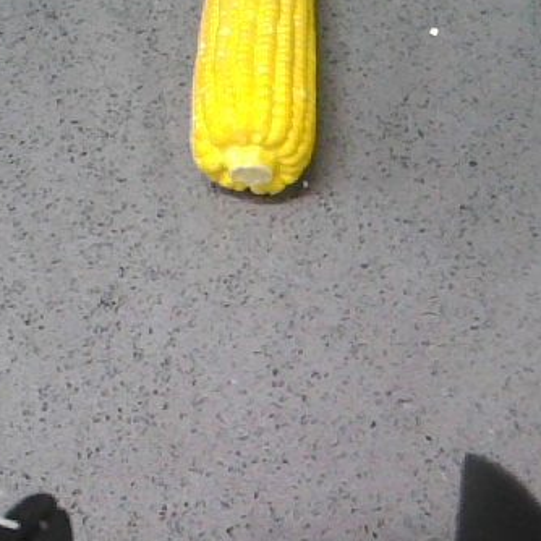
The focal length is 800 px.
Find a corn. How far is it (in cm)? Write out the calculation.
Pixel: (253, 123)
Edges: (195, 76), (315, 76)
Size in pixels = 315 - 195 = 120 px
Real size ≈ 4.9 cm
Depth = focal length · real size / size in pixels = 800 · 4.9 / 120 = 32.7 cm
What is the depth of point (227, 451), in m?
0.29
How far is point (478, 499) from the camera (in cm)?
10.8
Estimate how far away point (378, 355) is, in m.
0.31
